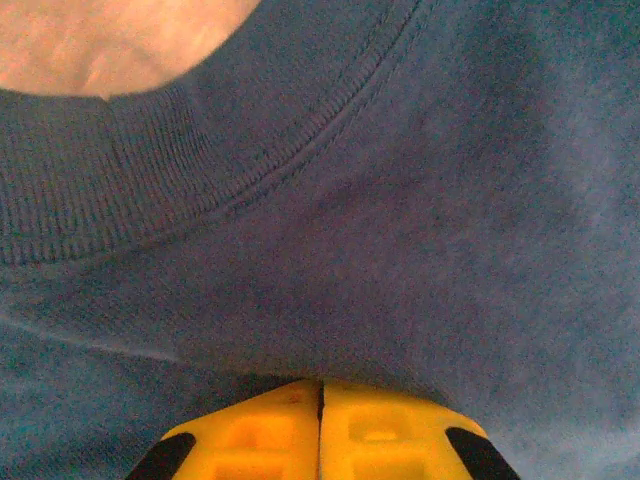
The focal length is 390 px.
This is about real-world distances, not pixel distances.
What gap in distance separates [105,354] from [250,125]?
58mm

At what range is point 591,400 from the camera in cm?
10.0

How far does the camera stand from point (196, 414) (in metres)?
0.090

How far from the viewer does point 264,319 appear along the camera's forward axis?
0.081m

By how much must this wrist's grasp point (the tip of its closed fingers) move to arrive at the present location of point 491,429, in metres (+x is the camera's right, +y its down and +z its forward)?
(0.043, 0.012, 0.003)

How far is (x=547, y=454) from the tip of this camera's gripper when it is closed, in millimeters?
68

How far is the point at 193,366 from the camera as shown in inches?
3.41

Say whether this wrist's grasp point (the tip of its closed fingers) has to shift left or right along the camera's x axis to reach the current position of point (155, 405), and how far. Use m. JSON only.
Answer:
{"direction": "left", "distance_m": 0.037}

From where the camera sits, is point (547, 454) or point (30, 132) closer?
point (30, 132)

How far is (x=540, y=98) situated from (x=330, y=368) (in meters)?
0.072

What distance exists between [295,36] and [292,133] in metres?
0.018

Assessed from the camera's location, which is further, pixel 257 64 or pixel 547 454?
pixel 547 454

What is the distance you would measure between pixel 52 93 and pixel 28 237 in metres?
0.026

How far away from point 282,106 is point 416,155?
2.9cm

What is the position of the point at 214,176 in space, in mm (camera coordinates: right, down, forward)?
(-19, -12, 74)

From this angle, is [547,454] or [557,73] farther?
[547,454]

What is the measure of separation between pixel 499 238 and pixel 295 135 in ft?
0.165

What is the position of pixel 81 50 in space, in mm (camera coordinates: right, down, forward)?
(-41, -33, 68)

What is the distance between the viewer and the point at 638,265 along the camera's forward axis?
95 mm

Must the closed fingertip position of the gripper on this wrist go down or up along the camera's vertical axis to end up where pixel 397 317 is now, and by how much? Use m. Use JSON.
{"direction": "up", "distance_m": 0.018}

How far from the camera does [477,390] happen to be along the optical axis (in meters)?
0.092

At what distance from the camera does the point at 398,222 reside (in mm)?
83

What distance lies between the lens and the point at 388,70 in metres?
0.075

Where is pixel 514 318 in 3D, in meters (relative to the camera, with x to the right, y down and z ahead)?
(0.046, 0.018, 0.091)

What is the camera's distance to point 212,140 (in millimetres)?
74
